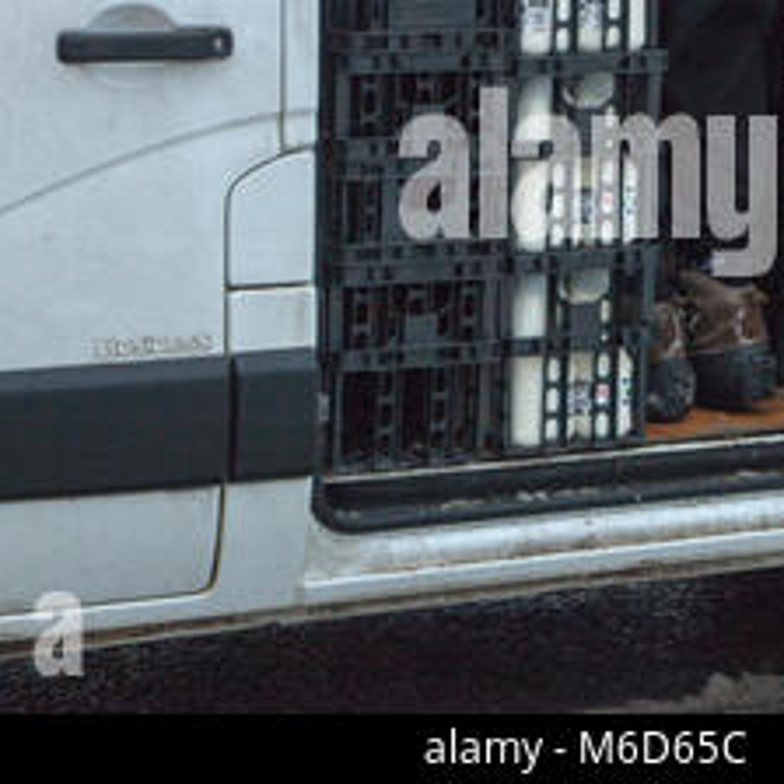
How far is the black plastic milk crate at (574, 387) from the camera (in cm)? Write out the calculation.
Edges: (507, 393), (641, 393)
Physical span ≈ 22.9 cm
Span in the image = 641 − 507 = 134 px
Focal length ≈ 2960 px
Distance from the camera = focal length × physical span / span in the image = 2960 × 22.9 / 134 = 505.9 cm
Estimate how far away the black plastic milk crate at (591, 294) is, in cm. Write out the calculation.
Edges: (505, 302), (657, 290)
Physical span ≈ 26.0 cm
Span in the image = √((657 − 505)² + (302 − 290)²) = 152 px
Distance from the camera = focal length × physical span / span in the image = 2960 × 26.0 / 152 = 506.3 cm
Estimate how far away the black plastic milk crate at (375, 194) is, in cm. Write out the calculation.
Edges: (320, 249), (509, 243)
Physical span ≈ 30.6 cm
Span in the image = √((509 − 320)² + (249 − 243)²) = 189 px
Distance from the camera = focal length × physical span / span in the image = 2960 × 30.6 / 189 = 479.2 cm
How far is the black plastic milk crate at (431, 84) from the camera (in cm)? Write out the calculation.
Edges: (321, 84), (513, 82)
Physical span ≈ 30.9 cm
Span in the image = √((513 − 321)² + (84 − 82)²) = 192 px
Distance from the camera = focal length × physical span / span in the image = 2960 × 30.9 / 192 = 476.4 cm
